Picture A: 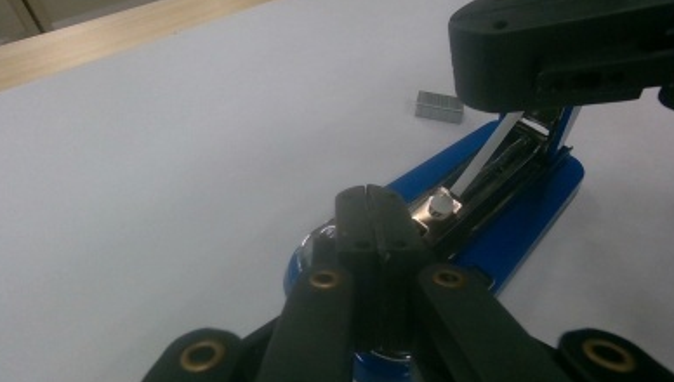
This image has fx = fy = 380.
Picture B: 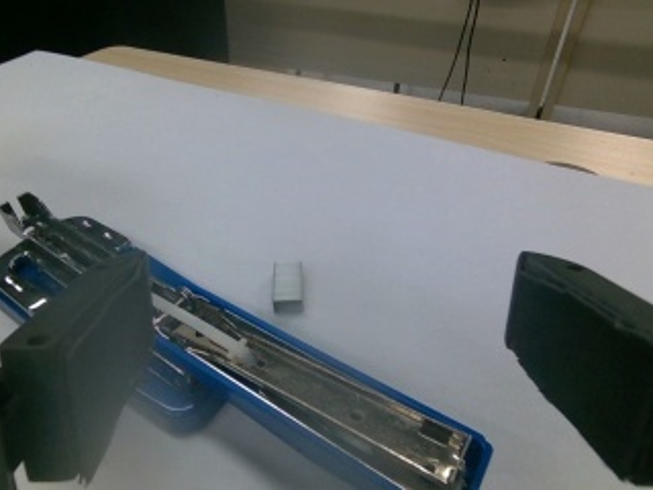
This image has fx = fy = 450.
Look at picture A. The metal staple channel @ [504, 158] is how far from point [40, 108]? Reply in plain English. The metal staple channel @ [504, 158] lies at a distance from point [40, 108] of about 22.0 cm.
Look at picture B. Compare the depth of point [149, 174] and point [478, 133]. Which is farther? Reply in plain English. Depth comparison of point [149, 174] and point [478, 133]: the farther is point [478, 133].
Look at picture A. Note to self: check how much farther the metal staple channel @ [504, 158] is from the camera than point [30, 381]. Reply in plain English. The difference in camera distance, the metal staple channel @ [504, 158] minus point [30, 381], is 3.2 cm.
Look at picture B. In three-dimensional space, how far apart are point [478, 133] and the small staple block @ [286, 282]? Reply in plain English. The distance of point [478, 133] from the small staple block @ [286, 282] is about 22.6 cm.
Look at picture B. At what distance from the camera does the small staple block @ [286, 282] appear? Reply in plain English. The camera is separated from the small staple block @ [286, 282] by 19.4 cm.
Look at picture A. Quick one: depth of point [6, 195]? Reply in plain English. Point [6, 195] lies at roughly 15.2 cm from the camera.
